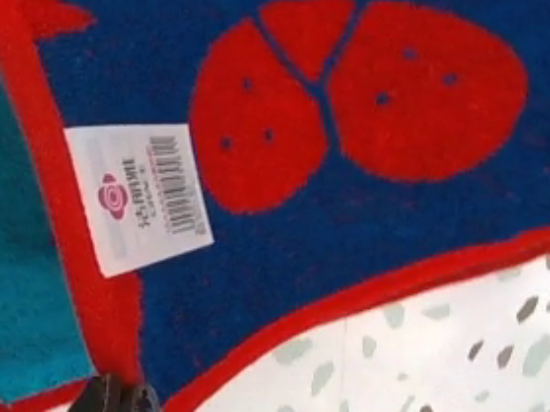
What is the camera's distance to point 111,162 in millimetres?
161

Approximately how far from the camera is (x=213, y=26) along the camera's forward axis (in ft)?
0.719

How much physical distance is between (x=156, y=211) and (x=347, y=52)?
0.321 feet

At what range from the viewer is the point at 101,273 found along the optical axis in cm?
15.0

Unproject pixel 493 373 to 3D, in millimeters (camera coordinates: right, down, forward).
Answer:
(96, 75, 353)

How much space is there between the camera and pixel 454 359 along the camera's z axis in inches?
13.22

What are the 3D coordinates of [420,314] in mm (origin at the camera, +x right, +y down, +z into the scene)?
(58, 44, 318)

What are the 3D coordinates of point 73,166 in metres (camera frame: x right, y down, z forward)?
(-0.040, -0.008, 0.151)

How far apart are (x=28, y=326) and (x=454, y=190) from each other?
13.2cm

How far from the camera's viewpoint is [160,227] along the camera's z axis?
16.7 centimetres

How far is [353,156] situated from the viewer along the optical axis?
232mm

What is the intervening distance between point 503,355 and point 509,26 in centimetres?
16.1

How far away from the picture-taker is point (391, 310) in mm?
308

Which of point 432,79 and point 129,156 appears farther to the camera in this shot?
point 432,79

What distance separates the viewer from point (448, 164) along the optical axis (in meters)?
0.238

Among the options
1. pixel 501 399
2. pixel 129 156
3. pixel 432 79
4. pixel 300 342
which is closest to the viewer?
pixel 129 156

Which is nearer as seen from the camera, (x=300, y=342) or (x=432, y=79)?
(x=432, y=79)

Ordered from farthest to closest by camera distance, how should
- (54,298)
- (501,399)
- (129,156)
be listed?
(501,399)
(54,298)
(129,156)

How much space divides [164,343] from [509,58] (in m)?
0.144

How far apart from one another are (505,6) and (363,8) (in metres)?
0.045

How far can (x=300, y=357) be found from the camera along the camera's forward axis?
288 millimetres

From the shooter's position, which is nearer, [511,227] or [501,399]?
[511,227]

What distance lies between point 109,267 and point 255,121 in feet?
0.265
